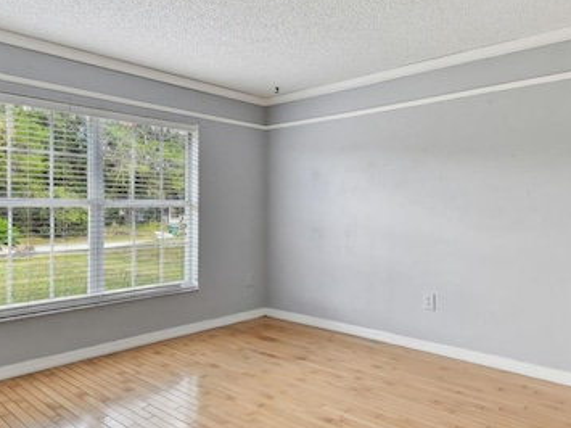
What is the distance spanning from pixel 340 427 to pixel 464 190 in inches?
85.5

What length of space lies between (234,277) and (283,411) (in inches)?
91.1

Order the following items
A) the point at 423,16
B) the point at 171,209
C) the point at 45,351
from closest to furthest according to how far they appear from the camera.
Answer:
the point at 423,16 → the point at 45,351 → the point at 171,209

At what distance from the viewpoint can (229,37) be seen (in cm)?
347

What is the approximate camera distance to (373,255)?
4.43 meters

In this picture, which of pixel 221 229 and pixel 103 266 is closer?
pixel 103 266

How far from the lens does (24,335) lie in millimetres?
3534

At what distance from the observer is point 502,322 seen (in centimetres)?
359

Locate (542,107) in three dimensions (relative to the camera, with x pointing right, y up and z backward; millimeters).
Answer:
(1930, 804, -3392)

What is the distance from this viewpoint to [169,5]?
115 inches

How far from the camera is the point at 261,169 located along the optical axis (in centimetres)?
539

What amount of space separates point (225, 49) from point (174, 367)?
2.58 metres

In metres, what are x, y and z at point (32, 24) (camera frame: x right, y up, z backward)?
(-1.80, 1.35, -3.27)

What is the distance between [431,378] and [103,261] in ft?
9.34

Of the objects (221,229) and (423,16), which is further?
(221,229)

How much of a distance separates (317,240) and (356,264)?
21.5 inches

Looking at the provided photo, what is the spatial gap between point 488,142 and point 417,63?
3.20 feet

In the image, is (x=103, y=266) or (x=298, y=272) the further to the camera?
(x=298, y=272)

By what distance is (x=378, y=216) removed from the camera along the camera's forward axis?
4.40m

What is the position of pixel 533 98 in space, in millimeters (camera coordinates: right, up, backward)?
(1884, 876, -3440)

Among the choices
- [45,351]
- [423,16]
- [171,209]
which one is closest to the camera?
[423,16]

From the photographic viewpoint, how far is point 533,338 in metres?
3.43

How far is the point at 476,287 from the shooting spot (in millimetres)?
3727
